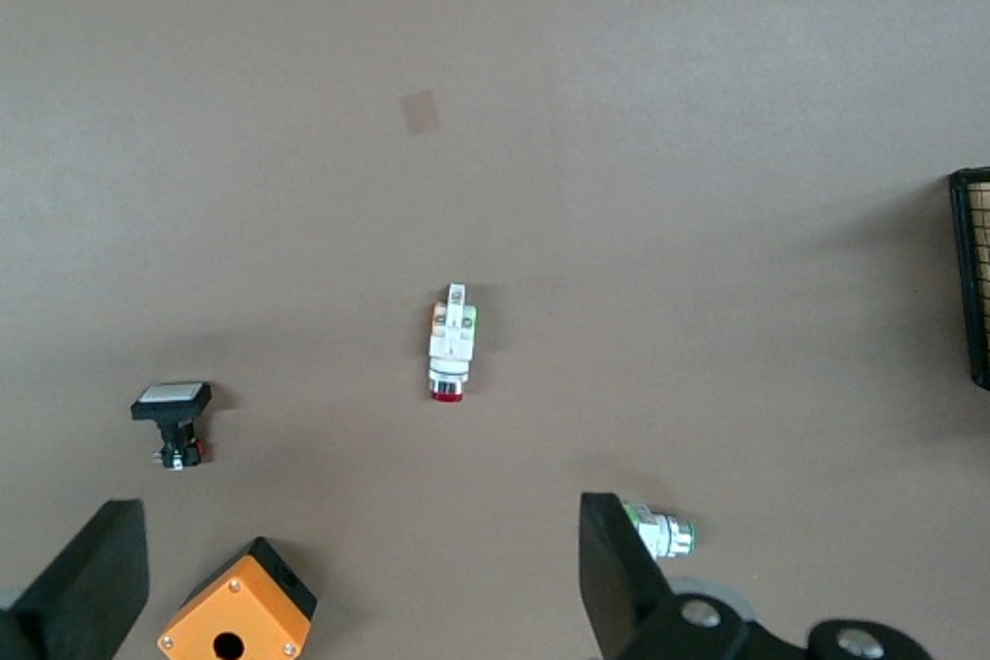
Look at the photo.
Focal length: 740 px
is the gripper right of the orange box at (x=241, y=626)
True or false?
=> True
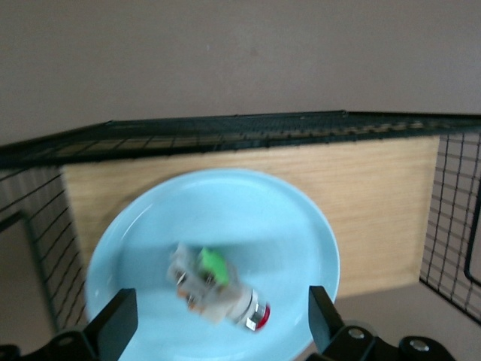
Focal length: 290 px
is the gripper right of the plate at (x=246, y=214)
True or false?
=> False
